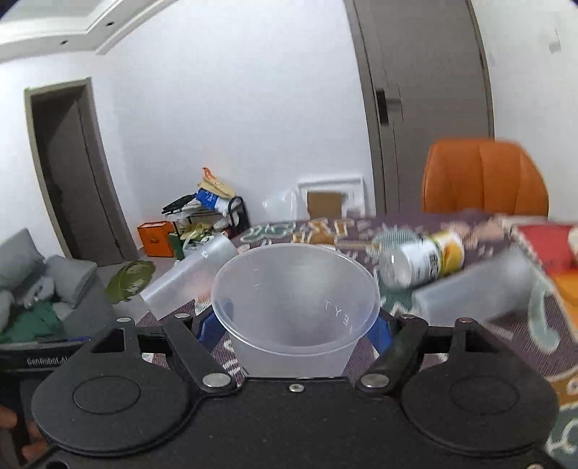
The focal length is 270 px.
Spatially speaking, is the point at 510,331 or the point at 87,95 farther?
the point at 87,95

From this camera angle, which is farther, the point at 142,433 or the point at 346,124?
the point at 346,124

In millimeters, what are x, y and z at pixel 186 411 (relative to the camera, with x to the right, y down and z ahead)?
(-22, 35, 43)

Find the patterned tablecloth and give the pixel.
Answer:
[536, 349]

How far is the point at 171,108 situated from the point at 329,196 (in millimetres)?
1490

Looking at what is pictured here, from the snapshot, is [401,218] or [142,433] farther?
[401,218]

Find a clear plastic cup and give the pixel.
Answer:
[294, 299]

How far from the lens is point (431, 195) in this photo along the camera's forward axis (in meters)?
0.729

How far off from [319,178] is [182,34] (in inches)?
65.60

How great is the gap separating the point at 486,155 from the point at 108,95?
3.036 meters

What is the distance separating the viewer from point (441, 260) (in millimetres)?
355

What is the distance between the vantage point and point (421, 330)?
0.269ft

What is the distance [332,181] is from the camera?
182.7 centimetres

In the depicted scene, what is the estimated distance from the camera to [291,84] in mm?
1612

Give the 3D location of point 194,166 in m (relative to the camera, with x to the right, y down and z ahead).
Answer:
(-0.843, -0.611, 2.071)

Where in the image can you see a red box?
(546,245)

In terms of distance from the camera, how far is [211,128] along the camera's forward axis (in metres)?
1.890

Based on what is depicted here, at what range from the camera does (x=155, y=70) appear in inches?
68.44

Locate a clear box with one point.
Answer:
(473, 292)

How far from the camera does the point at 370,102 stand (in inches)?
59.70

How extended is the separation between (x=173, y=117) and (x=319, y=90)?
1.217m
